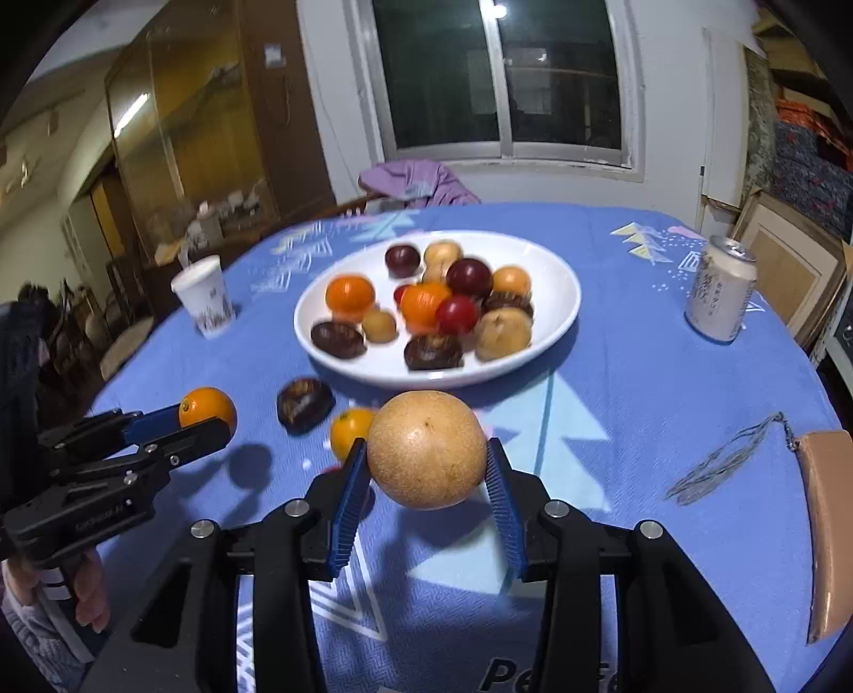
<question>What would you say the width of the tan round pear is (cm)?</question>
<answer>The tan round pear: about 4.3 cm.</answer>
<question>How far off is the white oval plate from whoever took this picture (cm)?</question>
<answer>Its depth is about 28.3 cm.</answer>
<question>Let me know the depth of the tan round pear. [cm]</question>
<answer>Around 10.4 cm.</answer>
